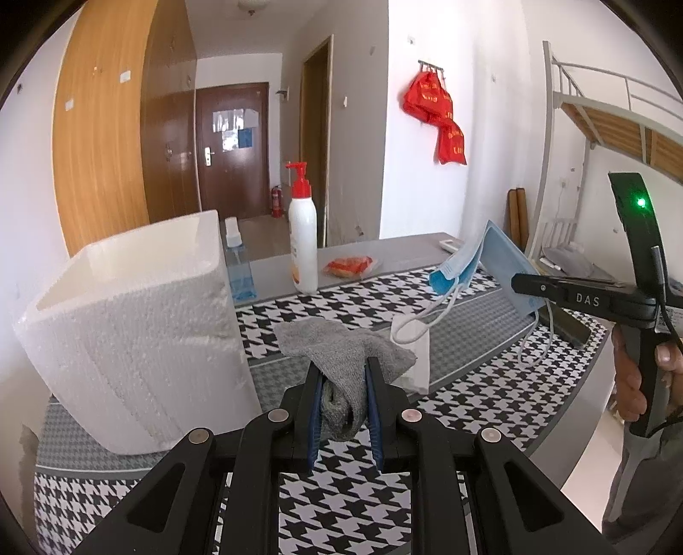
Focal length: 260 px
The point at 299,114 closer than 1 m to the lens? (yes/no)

No.

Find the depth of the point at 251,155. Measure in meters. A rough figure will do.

3.13 m.

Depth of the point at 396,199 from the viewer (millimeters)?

1456 mm.

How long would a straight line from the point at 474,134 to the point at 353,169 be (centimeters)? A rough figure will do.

93 cm.

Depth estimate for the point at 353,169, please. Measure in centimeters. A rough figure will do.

162 cm.

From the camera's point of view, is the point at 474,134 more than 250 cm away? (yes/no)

No.

